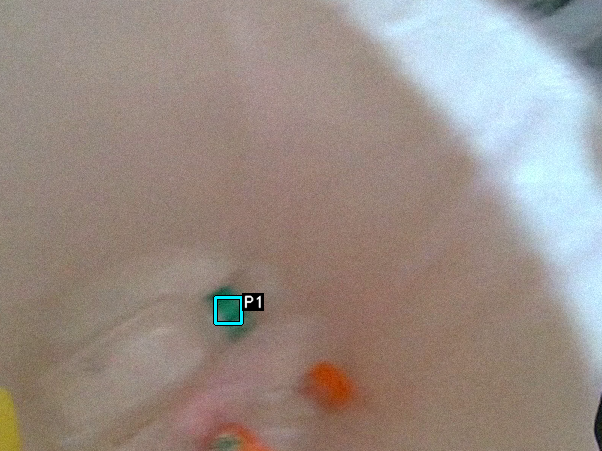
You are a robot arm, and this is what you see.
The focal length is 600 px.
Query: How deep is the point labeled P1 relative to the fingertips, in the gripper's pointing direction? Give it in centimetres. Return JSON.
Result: {"result_cm": 24.4}
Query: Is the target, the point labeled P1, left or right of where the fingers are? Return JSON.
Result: {"result": "left"}
